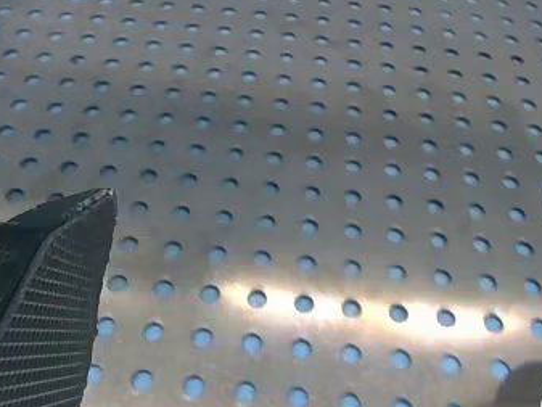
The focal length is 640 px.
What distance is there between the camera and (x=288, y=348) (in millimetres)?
209

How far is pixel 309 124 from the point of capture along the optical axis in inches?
10.63

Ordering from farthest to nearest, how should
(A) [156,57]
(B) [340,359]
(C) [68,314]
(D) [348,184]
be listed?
(A) [156,57]
(D) [348,184]
(B) [340,359]
(C) [68,314]

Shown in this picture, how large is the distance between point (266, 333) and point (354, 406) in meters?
0.04

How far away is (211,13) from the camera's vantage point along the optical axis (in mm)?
313

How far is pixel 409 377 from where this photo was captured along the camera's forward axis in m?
0.21

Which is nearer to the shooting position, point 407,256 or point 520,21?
point 407,256

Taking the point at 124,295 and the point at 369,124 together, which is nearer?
the point at 124,295

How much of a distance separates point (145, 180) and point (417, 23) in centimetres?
16.8

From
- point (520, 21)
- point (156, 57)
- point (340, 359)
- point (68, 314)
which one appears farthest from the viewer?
point (520, 21)

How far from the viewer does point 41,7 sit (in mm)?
303

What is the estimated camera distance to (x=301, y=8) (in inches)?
12.65

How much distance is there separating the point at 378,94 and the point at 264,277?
11.1 centimetres

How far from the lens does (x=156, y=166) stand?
248 millimetres

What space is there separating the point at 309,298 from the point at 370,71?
0.12 m

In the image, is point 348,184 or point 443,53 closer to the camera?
point 348,184

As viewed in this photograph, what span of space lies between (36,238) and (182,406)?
0.13m

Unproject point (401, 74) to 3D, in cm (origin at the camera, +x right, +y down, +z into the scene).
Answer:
(6.1, -6.1, 29.6)

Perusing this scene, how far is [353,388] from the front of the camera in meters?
0.20

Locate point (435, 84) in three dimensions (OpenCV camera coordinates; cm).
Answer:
(7.6, -5.6, 29.4)

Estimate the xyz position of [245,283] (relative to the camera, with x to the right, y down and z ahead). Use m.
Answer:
(-0.009, 0.027, 0.221)

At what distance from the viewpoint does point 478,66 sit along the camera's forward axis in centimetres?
30.5
